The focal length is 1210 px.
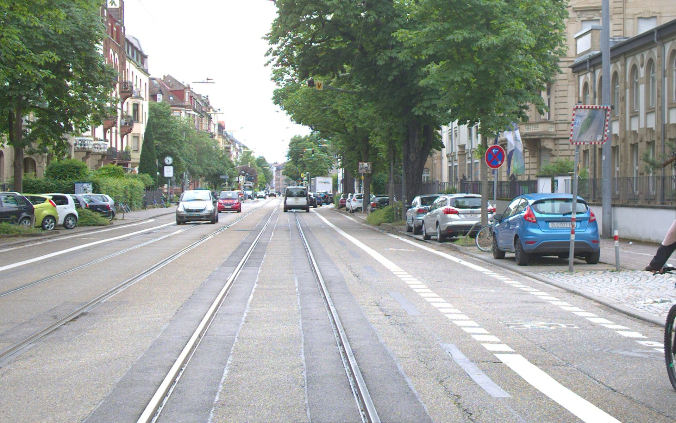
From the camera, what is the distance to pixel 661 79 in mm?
51860

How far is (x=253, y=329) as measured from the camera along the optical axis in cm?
1295

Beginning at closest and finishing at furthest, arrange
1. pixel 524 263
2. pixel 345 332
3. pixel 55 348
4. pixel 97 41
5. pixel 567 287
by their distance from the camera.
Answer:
pixel 55 348
pixel 345 332
pixel 567 287
pixel 524 263
pixel 97 41

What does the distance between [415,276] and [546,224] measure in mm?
4580

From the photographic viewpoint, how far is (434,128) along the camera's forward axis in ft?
172

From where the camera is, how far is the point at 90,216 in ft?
172

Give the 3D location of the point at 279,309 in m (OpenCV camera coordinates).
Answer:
(-0.71, 1.27, 15.05)

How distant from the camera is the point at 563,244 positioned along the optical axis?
78.8ft

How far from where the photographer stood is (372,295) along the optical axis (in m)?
17.3

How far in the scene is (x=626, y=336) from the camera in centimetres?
1339

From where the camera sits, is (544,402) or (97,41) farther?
(97,41)

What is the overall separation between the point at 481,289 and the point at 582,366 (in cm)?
781

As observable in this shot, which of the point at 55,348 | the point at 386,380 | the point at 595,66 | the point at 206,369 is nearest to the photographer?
the point at 386,380

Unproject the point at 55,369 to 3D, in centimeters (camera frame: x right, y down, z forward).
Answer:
(-232, 133, 998)

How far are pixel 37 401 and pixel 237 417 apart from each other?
1.60 meters

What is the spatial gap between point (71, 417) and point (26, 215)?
32.9 meters

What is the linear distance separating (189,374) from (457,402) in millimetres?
2471

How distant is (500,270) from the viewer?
23.2 metres

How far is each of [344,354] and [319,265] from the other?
13.2m

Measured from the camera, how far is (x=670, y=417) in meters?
8.43

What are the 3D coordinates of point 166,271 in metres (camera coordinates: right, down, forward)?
(-3.08, 1.16, 21.98)

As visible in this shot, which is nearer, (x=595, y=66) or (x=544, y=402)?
(x=544, y=402)
